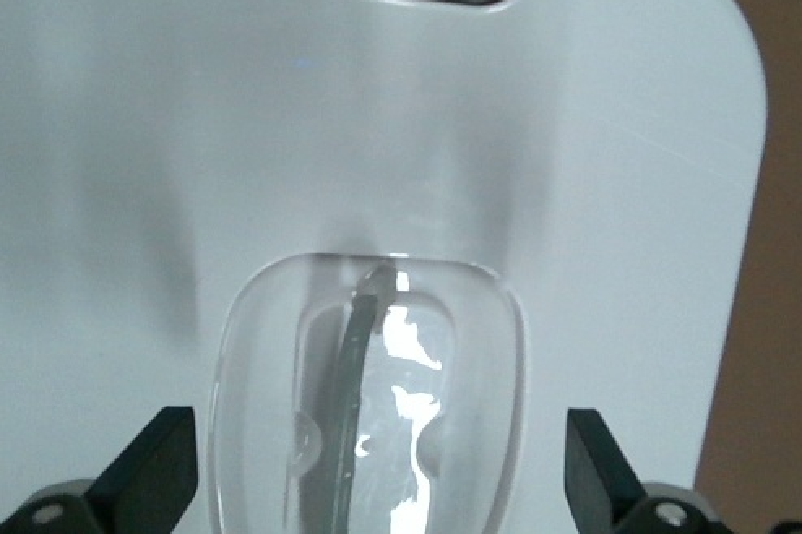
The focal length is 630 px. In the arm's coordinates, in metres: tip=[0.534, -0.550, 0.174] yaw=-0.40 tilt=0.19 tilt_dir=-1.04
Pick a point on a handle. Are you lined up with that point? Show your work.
Handle: pixel (346, 416)
Where the gripper would land: (368, 361)
Error right in the image: about -0.008 m
Error up in the image: about -0.019 m
Image right, in the arm's axes = (cos(yaw), sin(yaw)) = (cos(-0.40), sin(-0.40)) = (0.921, -0.389)
Image up, in the arm's axes = (-sin(yaw), cos(yaw)) = (0.389, 0.921)
Move = error right * image right + error up * image up = -0.008 * (0.921, -0.389) + (-0.019) * (0.389, 0.921) = (-0.015, -0.014) m
New position = tip + move = (0.534, -0.550) + (-0.015, -0.014) = (0.519, -0.564) m
Distance to move = sqrt((-0.015)^2 + (-0.014)^2) = 0.021 m
Lined up (within 0.02 m)? 0.021 >= 0.02, so no
